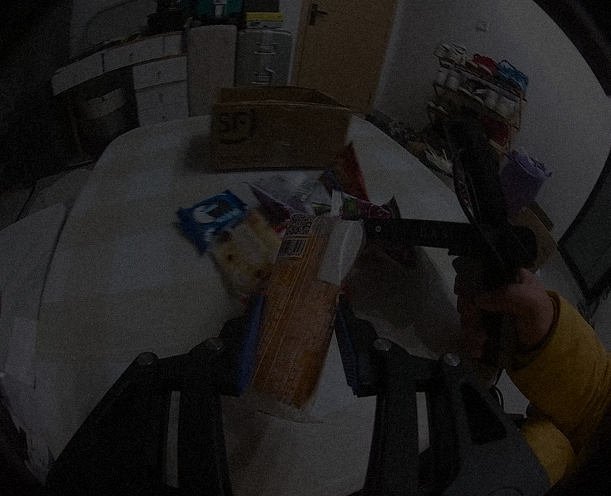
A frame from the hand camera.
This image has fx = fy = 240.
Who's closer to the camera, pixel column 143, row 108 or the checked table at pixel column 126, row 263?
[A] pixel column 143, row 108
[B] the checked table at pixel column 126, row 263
B
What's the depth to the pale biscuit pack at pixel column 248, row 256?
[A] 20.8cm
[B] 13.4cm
A
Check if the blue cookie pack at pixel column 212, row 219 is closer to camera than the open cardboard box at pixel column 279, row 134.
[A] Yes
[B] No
A
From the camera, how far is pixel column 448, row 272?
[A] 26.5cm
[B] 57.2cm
A
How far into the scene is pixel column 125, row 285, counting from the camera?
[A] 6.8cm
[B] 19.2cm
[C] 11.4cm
B
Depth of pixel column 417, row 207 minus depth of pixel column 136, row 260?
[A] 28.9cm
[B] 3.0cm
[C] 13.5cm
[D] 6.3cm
C
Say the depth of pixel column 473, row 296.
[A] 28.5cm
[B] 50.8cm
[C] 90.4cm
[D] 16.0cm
D
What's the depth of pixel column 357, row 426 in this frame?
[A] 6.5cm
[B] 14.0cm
B
